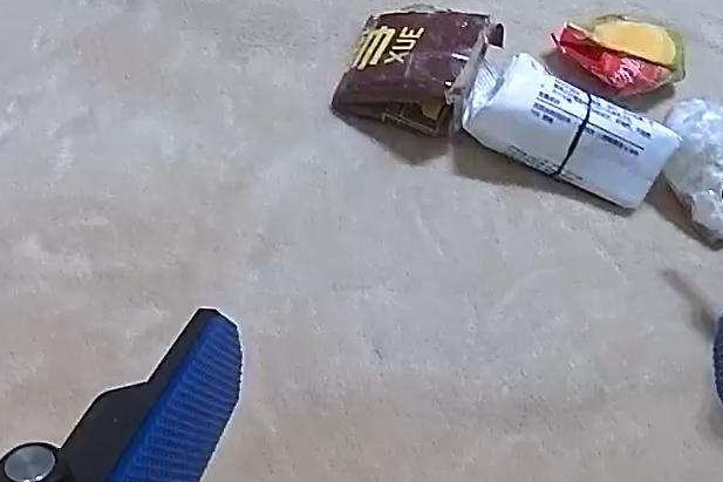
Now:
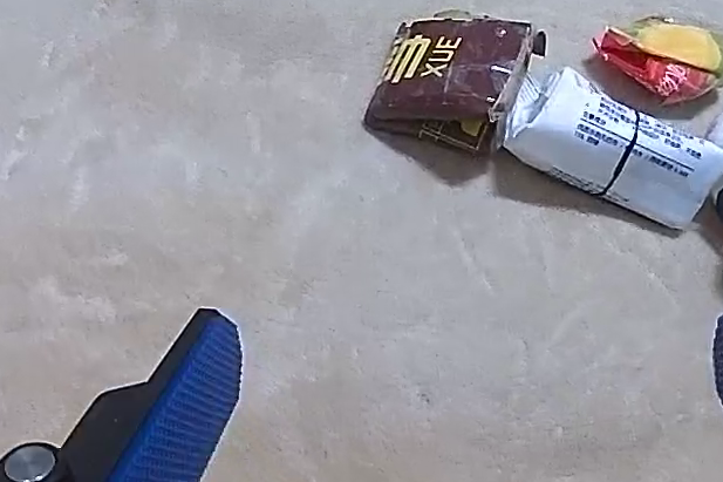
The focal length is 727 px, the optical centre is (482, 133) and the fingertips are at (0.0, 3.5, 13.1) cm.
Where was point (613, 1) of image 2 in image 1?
[574, 0]
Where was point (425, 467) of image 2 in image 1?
[378, 418]
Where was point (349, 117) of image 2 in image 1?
[318, 101]
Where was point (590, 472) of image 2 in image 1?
[535, 430]
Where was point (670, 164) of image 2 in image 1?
[621, 143]
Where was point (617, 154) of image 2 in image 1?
[570, 133]
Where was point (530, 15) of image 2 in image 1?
[492, 10]
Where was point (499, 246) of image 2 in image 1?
[455, 219]
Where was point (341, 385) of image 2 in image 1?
[300, 339]
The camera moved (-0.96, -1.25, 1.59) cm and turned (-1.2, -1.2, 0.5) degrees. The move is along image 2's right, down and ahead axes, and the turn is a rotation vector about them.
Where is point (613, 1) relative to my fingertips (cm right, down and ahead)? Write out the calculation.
Same point in image 1: (574, 0)
Lens distortion: small
Without the rotation = (574, 0) rotated by (1.2, 1.2, -0.5) degrees = (589, -17)
Parallax in x = 589 − 613 = -24 px
Pixels from centre = 589 − 482 = 107 px
Depth = (focal length × move right − pixels from centre × move ahead) / parallax = (727 × (-0.96) − 107 × 1.59) / (-24) = (-697.92 − 170.13) / (-24) = -868.05 / (-24) = 36.2 cm
Right of the camera ≈ 6.7 cm
Down from the camera ≈ -6.7 cm
Offset = (right, down, depth) − fingertips = (6.7, -6.7, 36.2) − (0.0, 3.5, 13.1) = (6.7, -10.2, 23.1) cm
Between the fingers? no
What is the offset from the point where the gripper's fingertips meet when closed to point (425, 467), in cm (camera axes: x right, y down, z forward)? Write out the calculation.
Same point in image 1: (378, 418)
Lens distortion: too large to triangulate
Estimated depth ≈ 17.9 cm
Right of the camera ≈ -1.5 cm
Down from the camera ≈ 8.9 cm
Offset = (right, down, depth) − fingertips = (-1.5, 8.9, 17.9) − (0.0, 3.5, 13.1) = (-1.5, 5.4, 4.8) cm
Between the fingers? no
